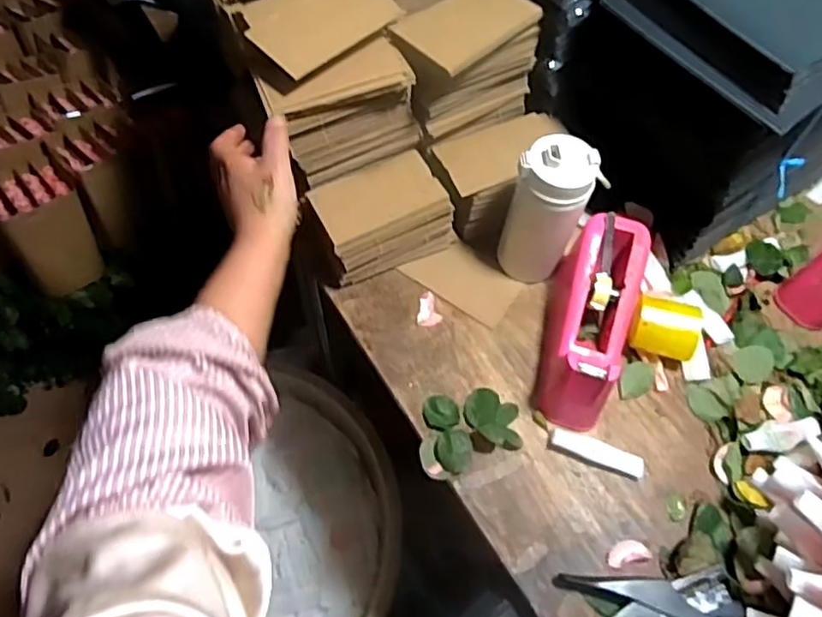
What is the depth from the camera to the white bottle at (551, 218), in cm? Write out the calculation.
Opposite edges: (583, 140), (504, 274)
True size parallel to the image plane ≈ 16.4 cm
Size in pixels = sqrt((583 - 504)^2 + (274 - 140)^2) = 156 px
Focal length ≈ 640 px
Distance from the camera = focal length * true size / size in pixels = 640 * 16.4 / 156 = 67.3 cm
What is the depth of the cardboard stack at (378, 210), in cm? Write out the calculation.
Opposite edges: (308, 243), (445, 188)
True size parallel to the image plane ≈ 16.9 cm
Size in pixels = sqrt((445 - 308)^2 + (243 - 188)^2) = 148 px
Distance from the camera = focal length * true size / size in pixels = 640 * 16.9 / 148 = 73.1 cm
